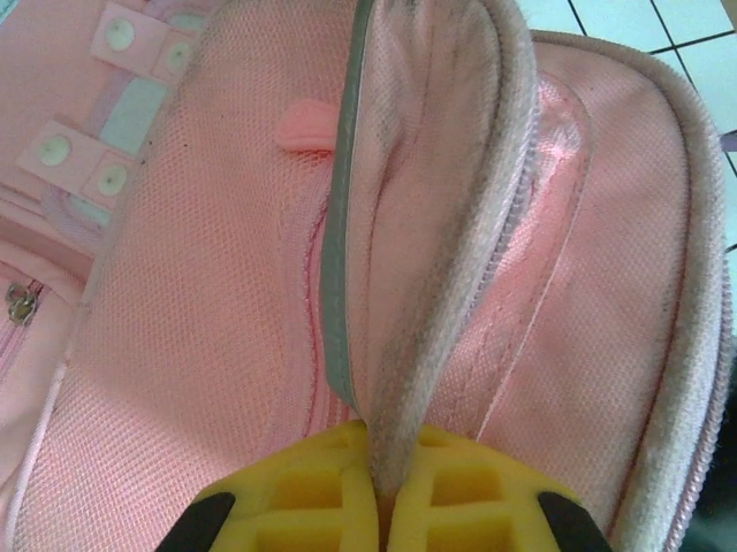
greater camera distance (the spot at pixel (189, 324), the spot at pixel (435, 451)): The spot at pixel (189, 324).
greater camera distance (the spot at pixel (233, 292), the spot at pixel (400, 393)): The spot at pixel (233, 292).
greater camera distance (the spot at pixel (438, 313), the spot at pixel (207, 214)): The spot at pixel (207, 214).
the spot at pixel (207, 268) camera depth: 13.4 cm.
the spot at pixel (207, 268) → the spot at pixel (435, 451) length: 8.8 cm.
d(the spot at pixel (233, 292), the spot at pixel (207, 214)): 2.6 cm.
the spot at pixel (189, 324) → the spot at pixel (400, 393) length: 8.0 cm.
